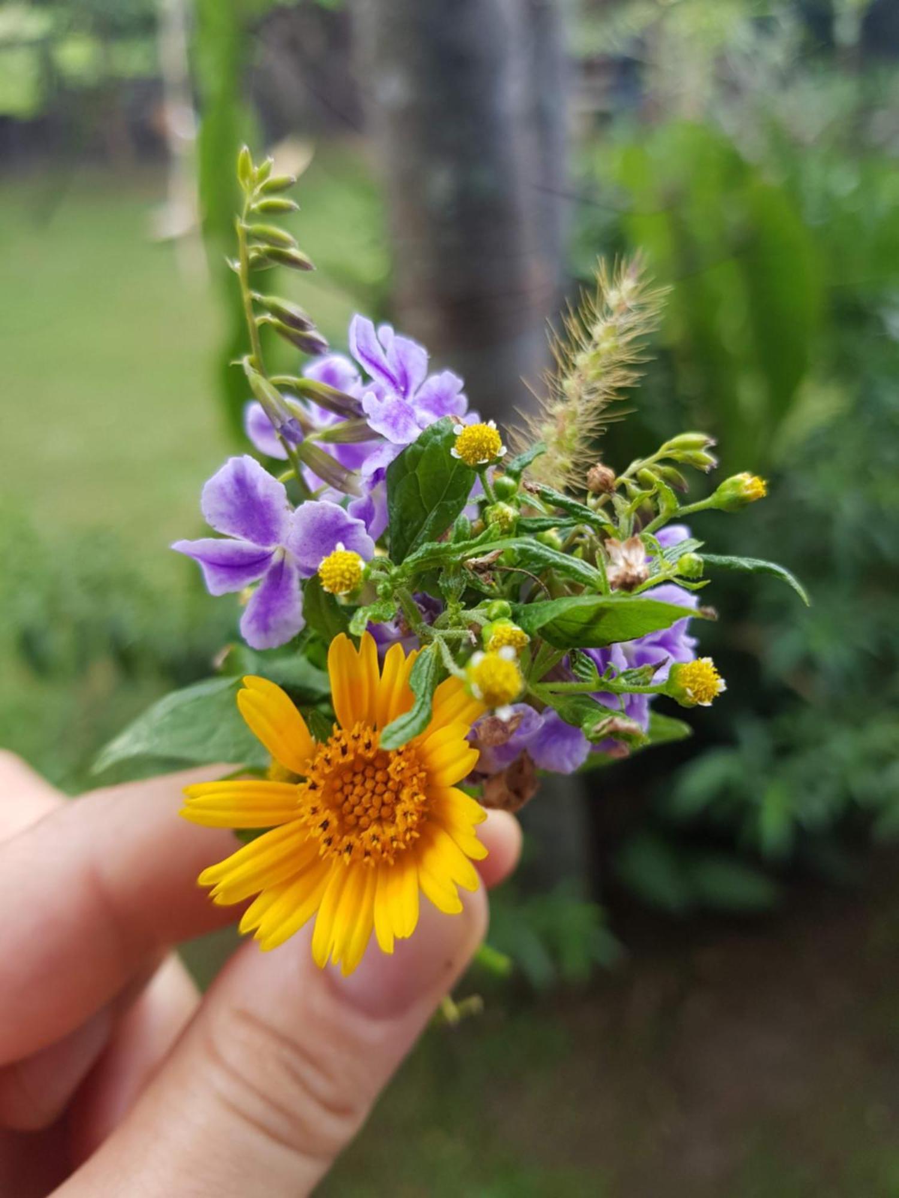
**depth check: the green leaf seen at (596,619) vs the spot at pixel (168,806), which is farther
A. the green leaf seen at (596,619) B. the spot at pixel (168,806)**
B. the spot at pixel (168,806)

**Could you check if the yellow daisy flower seen at (349,812) is closer to the camera than 2.7 in?
A. No B. Yes**
A. No

**How far is it from the spot at pixel (168,806) over to the yellow daisy flower seen at (349,812)?
A. 6 in B. 3 in**
B. 3 in

